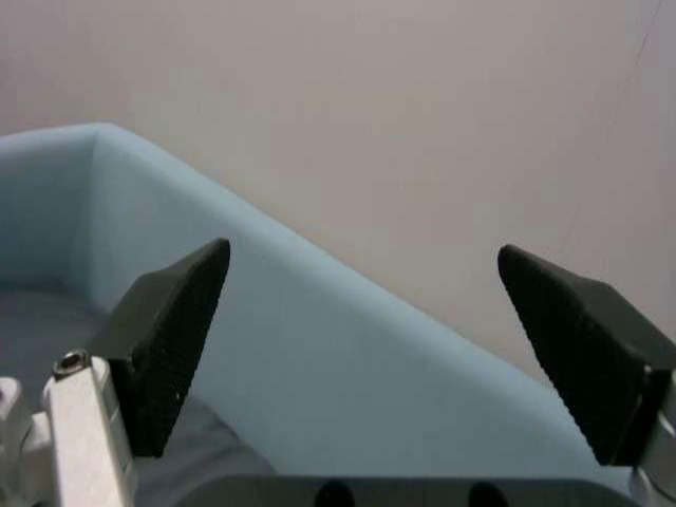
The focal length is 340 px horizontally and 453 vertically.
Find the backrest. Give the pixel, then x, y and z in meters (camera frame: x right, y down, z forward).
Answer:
[350,358], at (0.032, 0.165, 0.726)

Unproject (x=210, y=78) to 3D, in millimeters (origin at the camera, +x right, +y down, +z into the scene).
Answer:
(-332, -353, 906)

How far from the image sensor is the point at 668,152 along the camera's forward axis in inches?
22.81

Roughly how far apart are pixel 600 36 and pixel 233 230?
787mm

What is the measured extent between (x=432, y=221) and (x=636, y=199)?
1.162 ft

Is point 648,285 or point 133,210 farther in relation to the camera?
point 133,210

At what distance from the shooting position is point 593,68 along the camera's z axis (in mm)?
614

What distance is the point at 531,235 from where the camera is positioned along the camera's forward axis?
67.3 centimetres

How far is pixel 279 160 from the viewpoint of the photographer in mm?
857

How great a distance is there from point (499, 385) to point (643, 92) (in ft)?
1.503

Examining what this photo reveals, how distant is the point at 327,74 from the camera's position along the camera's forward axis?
0.795 m

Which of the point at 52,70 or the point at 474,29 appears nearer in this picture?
the point at 474,29

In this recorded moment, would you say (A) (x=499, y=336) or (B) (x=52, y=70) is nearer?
(A) (x=499, y=336)

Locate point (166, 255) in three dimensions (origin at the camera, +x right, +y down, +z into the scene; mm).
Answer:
(-437, 0, 878)

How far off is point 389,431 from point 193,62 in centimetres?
85.7

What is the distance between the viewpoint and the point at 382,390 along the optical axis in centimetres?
70.1

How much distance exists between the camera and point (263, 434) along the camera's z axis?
31.66 inches

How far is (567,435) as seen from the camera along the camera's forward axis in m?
0.579

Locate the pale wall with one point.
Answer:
(338, 116)
